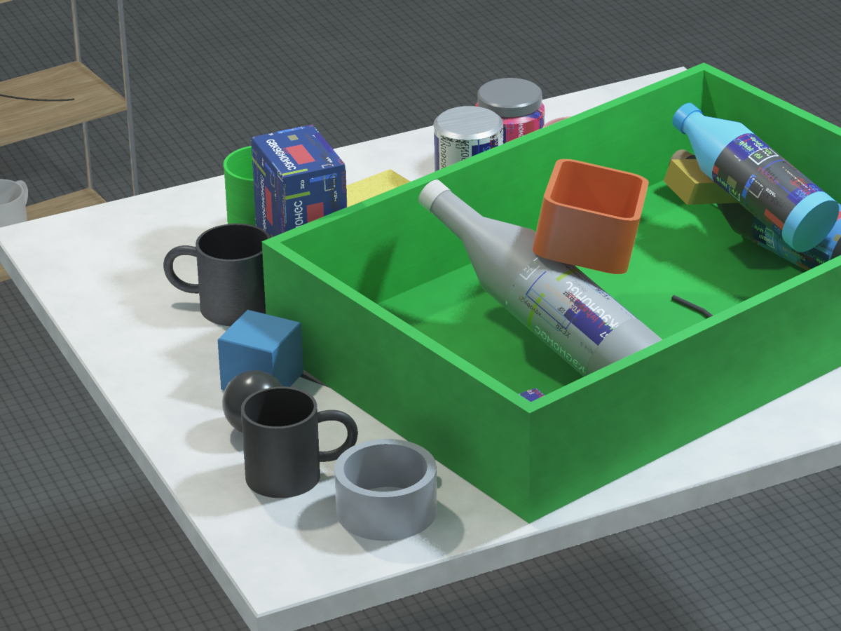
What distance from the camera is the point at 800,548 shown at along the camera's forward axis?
3675 mm

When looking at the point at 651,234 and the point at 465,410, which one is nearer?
the point at 465,410

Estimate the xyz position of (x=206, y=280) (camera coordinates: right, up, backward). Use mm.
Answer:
(-216, 36, -2749)

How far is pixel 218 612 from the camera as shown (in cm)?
358.0

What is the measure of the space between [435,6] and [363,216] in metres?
2.485

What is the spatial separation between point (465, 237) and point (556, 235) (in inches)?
4.43

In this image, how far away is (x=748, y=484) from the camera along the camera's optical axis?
2.541m

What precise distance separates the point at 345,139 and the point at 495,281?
2.093 m

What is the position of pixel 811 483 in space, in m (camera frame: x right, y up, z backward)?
(0.547, -0.235, -3.804)

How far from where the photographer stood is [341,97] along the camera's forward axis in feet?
15.901

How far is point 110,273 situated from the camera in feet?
9.384

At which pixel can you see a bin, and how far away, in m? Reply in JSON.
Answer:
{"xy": [586, 227], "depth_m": 2.603}

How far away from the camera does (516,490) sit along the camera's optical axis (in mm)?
2462

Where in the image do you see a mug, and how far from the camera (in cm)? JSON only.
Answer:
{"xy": [286, 441], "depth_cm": 247.4}

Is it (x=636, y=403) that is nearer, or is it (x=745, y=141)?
(x=636, y=403)

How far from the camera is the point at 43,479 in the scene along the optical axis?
151.54 inches

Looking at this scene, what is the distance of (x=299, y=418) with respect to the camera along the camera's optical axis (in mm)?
2534

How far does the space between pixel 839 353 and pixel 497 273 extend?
13.61 inches

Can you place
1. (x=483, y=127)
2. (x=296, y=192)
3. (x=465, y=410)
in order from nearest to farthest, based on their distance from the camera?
(x=465, y=410) → (x=296, y=192) → (x=483, y=127)
